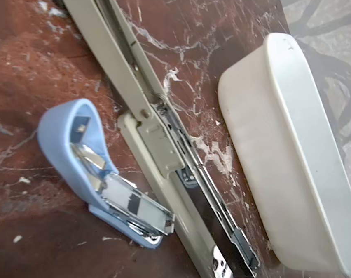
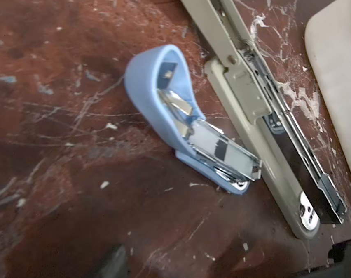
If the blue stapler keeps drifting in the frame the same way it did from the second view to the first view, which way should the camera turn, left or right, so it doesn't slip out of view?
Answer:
Left.
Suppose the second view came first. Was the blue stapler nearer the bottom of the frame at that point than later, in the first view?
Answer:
No.
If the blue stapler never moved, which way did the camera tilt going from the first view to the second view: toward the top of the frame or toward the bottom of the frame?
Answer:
Toward the bottom of the frame.
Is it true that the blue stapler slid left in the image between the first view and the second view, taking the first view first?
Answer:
No.
